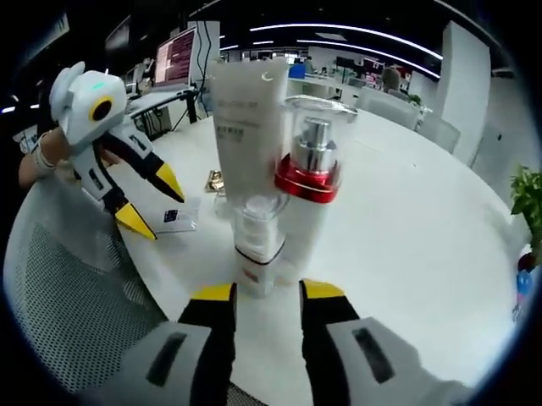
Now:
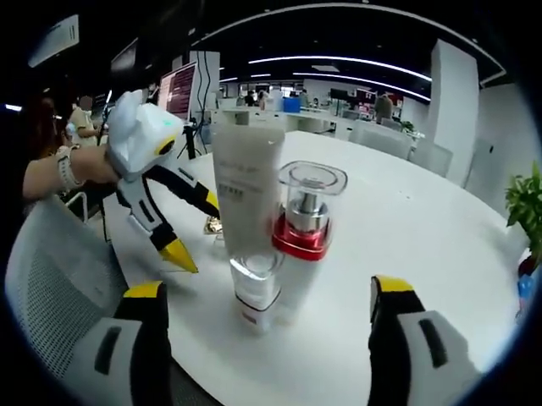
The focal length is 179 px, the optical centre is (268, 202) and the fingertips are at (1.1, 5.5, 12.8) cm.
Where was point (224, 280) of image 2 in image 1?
[224, 237]
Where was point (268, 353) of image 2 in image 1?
[270, 318]
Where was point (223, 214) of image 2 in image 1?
[223, 158]
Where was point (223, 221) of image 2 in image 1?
[223, 167]
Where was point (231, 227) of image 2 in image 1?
[231, 172]
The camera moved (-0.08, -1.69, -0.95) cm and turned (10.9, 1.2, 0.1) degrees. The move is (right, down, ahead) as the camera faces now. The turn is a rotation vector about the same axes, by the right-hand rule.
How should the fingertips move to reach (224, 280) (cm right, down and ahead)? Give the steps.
Same point in image 1: (224, 237)
Lens distortion: small
Corrected for the turn = (224, 237) rotated by (-10.9, -1.2, -0.1) degrees = (217, 275)
Disparity in x = 217 − 224 = -7 px, too small to triangulate
Depth ≈ 21.2 cm
Right of the camera ≈ -5.7 cm
Down from the camera ≈ 10.2 cm
Offset = (right, down, depth) − fingertips = (-5.7, 10.2, 21.2) − (1.1, 5.5, 12.8) = (-6.8, 4.7, 8.4) cm
Between the fingers? no
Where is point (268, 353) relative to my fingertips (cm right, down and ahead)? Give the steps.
Same point in image 1: (270, 318)
Lens distortion: too large to triangulate
Depth ≈ 13.3 cm
Right of the camera ≈ 0.0 cm
Down from the camera ≈ 15.3 cm
Offset = (right, down, depth) − fingertips = (0.0, 15.3, 13.3) − (1.1, 5.5, 12.8) = (-1.1, 9.8, 0.5) cm
Between the fingers? no
